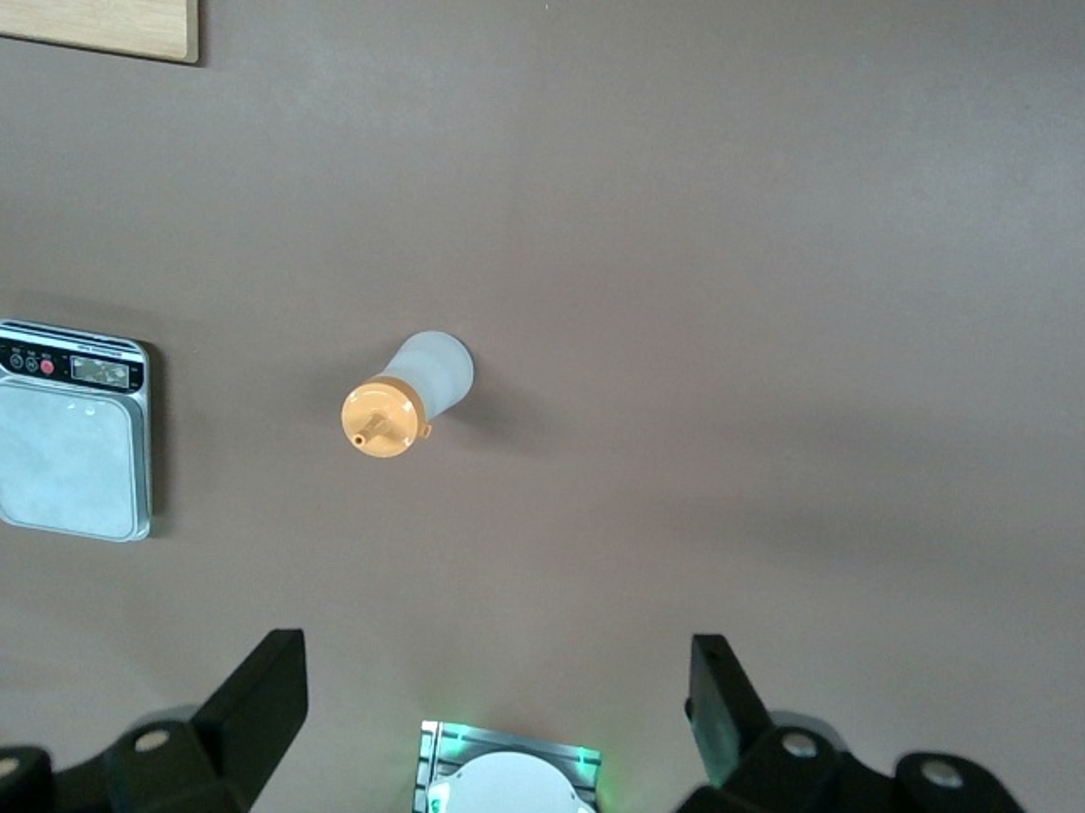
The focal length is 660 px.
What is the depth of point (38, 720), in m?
0.745
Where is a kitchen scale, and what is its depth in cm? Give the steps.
Pixel: (73, 385)
Edges: (75, 331), (75, 534)
Size in pixels = 534 - 331 = 203 px
Actual size ≈ 19.7 cm
Distance = focal length · actual size / size in pixels = 660 · 19.7 / 203 = 64.0 cm
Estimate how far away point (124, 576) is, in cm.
68.1
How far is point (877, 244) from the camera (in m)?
0.533
